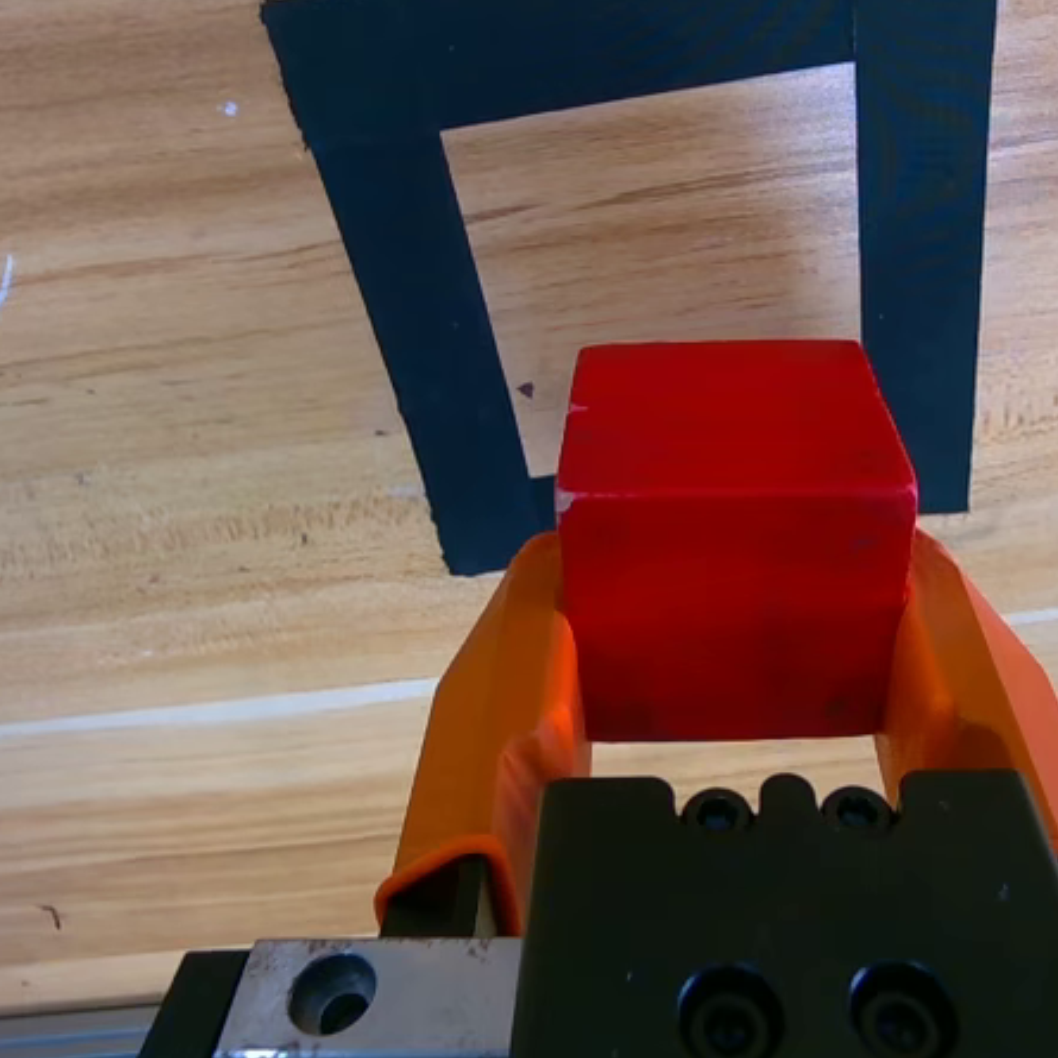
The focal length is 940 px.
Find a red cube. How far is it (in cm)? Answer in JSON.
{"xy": [733, 476], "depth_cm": 10.6}
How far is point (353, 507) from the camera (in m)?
0.178
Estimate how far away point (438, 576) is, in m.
0.187
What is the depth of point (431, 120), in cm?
13.9
